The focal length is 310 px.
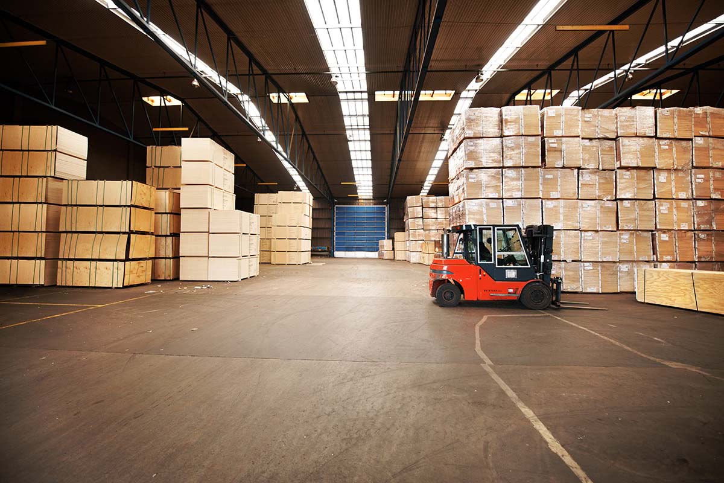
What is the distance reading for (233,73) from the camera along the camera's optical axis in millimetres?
12094

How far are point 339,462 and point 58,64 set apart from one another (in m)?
17.2

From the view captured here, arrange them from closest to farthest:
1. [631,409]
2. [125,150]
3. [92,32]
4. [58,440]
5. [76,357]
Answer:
[58,440] → [631,409] → [76,357] → [92,32] → [125,150]

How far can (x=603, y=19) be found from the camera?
8.81 metres

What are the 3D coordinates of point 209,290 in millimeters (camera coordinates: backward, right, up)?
(-8586, -4257, -1357)

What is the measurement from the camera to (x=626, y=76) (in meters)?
9.51

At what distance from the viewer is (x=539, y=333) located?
463 centimetres

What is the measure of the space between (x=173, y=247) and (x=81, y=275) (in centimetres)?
266

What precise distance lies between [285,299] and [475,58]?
1046cm

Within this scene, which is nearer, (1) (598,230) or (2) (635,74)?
(1) (598,230)

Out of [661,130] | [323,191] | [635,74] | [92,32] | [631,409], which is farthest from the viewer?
[323,191]

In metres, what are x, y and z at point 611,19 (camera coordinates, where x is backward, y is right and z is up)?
(-8.77, 7.12, 6.35)

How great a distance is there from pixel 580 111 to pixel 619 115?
1.13m

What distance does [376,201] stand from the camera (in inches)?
1387

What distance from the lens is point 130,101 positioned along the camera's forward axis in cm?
1509

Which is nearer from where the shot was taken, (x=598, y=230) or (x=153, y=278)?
(x=598, y=230)

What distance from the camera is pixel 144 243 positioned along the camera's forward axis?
9.38 meters

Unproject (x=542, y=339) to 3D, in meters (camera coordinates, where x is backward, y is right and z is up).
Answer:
(-4.35, 2.56, -1.38)

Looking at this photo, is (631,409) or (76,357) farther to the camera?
(76,357)

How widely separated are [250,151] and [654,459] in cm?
2419

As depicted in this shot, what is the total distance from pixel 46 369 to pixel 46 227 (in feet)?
26.7

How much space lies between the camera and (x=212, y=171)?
10500 millimetres

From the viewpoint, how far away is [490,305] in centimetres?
683
